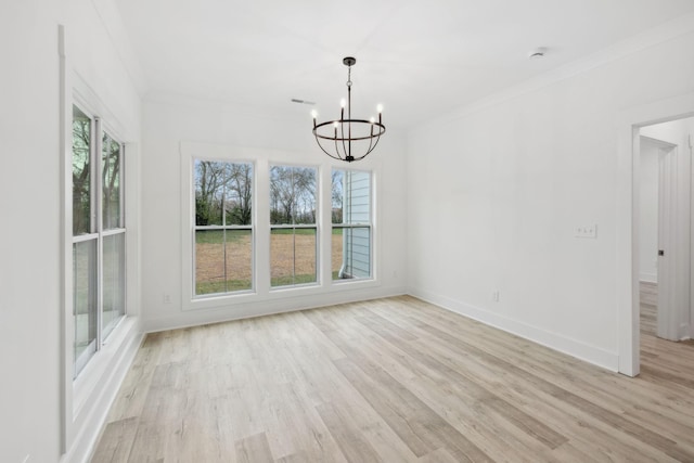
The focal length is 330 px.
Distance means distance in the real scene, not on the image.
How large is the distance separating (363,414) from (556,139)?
320cm

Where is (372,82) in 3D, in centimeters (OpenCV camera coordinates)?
(28, -164, 362)

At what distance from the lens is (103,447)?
1.96 metres

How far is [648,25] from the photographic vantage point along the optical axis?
8.36 ft

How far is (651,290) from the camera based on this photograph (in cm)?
566

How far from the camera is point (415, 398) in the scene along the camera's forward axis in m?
2.48

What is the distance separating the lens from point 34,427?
4.38 ft

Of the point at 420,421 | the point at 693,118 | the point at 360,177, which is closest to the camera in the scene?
the point at 420,421

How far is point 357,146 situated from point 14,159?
4367 millimetres

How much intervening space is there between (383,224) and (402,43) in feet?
9.94

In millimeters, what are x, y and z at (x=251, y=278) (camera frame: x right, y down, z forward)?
(-1336, 649, 4555)

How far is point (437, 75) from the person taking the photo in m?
3.45

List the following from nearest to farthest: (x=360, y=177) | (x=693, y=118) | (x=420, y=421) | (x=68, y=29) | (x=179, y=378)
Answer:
(x=68, y=29) < (x=420, y=421) < (x=179, y=378) < (x=693, y=118) < (x=360, y=177)

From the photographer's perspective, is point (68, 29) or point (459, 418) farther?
point (459, 418)

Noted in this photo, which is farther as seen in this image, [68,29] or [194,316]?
[194,316]

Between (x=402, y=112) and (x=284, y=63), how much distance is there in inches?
79.5

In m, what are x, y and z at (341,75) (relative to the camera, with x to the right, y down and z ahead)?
(-0.06, -1.63, 3.42)

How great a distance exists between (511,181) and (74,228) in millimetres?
4115

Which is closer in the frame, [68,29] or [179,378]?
[68,29]

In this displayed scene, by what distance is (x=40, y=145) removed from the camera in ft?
4.58

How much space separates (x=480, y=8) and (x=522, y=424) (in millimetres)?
2877

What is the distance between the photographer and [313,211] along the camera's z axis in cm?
498

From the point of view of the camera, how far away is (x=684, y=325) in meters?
3.61
